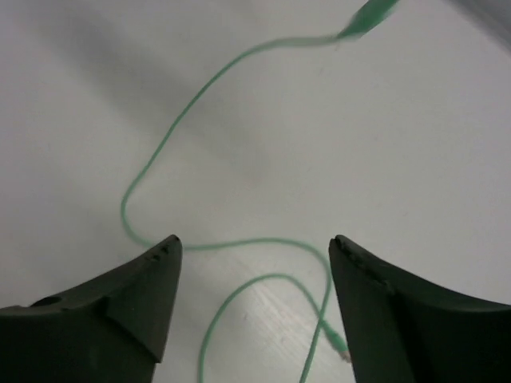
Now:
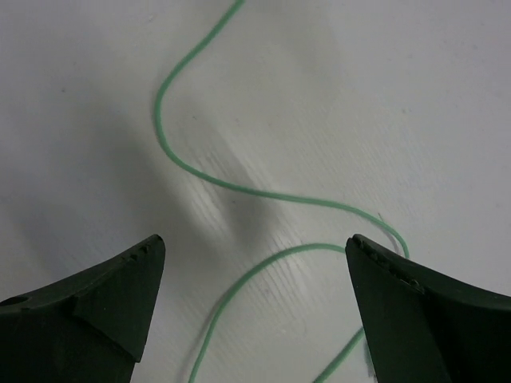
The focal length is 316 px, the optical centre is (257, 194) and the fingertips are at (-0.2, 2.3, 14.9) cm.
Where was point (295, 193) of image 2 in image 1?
[245, 239]
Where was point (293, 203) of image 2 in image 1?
[246, 246]
